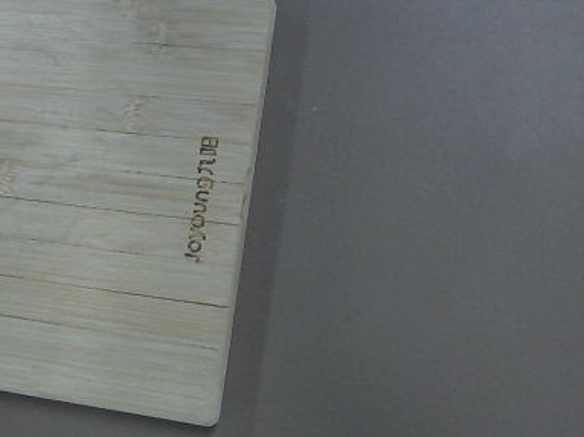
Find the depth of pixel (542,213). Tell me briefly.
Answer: Pixel (542,213) is at a depth of 37.9 centimetres.
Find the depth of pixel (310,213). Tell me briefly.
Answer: Pixel (310,213) is at a depth of 39.1 centimetres.
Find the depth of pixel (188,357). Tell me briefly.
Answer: Pixel (188,357) is at a depth of 37.2 centimetres.
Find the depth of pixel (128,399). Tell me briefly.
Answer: Pixel (128,399) is at a depth of 37.2 centimetres.
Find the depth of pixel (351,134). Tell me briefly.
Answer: Pixel (351,134) is at a depth of 39.4 centimetres.
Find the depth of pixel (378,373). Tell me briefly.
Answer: Pixel (378,373) is at a depth of 37.6 centimetres.
